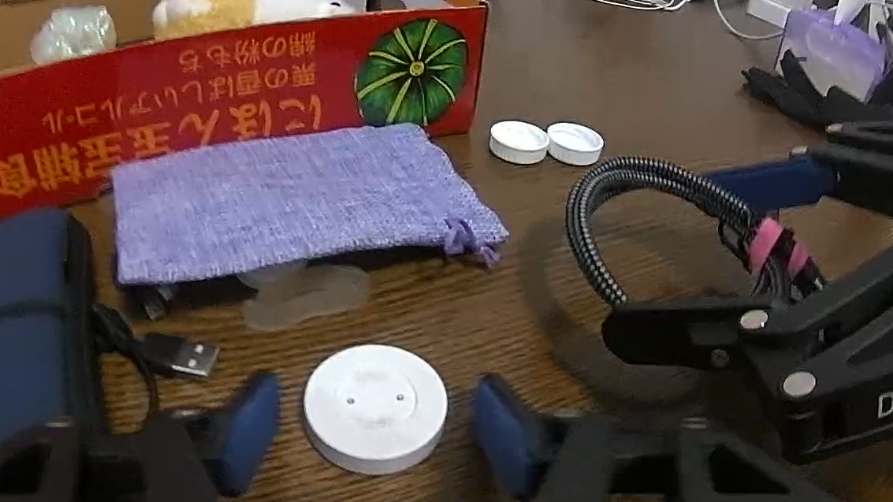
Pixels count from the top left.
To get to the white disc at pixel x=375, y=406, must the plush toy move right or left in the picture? right
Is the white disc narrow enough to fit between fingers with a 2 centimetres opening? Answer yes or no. no
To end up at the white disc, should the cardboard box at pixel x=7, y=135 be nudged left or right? right
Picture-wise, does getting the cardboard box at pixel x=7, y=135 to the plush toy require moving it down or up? up
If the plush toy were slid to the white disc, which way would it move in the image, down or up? down
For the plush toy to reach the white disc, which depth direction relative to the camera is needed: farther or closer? closer
